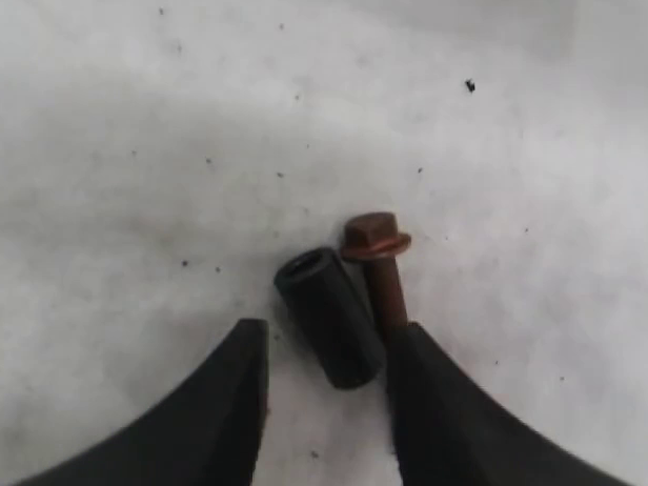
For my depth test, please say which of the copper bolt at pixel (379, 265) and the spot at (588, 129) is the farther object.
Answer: the spot at (588, 129)
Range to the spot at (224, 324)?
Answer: roughly 13.2 centimetres
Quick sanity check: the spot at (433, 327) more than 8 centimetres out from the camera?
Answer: yes
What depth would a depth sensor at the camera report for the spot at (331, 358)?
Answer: roughly 13.5 centimetres
